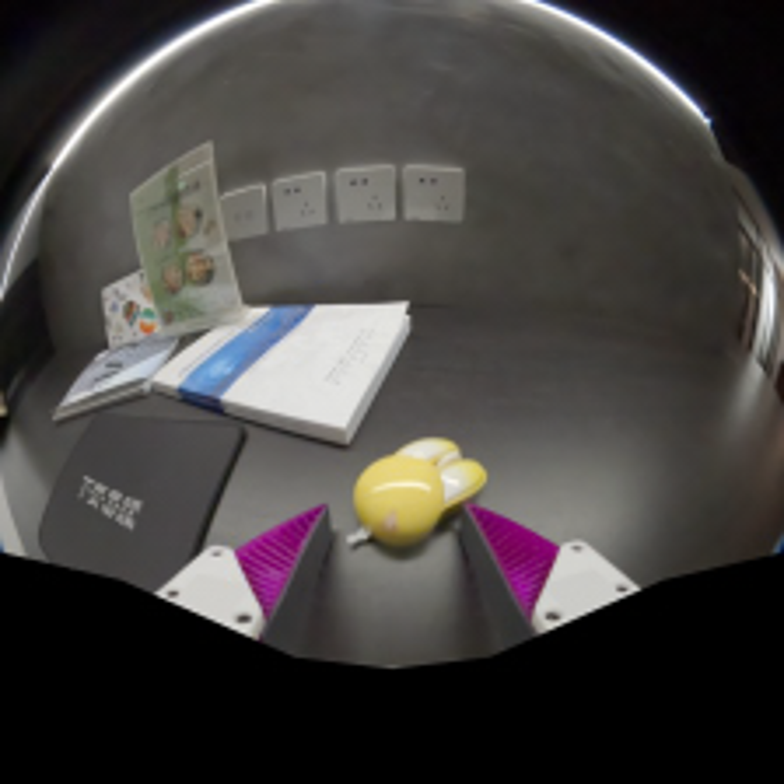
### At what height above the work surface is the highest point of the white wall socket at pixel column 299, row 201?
9 inches

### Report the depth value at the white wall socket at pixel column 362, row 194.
15 inches

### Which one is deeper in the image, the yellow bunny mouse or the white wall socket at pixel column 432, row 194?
the white wall socket

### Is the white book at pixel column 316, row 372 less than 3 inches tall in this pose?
yes

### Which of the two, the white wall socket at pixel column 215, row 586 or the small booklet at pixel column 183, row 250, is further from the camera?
the small booklet

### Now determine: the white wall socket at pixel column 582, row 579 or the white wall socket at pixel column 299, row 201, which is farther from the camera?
the white wall socket at pixel column 299, row 201

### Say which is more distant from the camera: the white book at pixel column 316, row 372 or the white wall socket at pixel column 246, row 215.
the white wall socket

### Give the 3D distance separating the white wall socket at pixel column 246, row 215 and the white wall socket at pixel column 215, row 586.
20 inches

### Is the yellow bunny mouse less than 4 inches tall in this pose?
yes

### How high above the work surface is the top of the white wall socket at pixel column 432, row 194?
9 inches

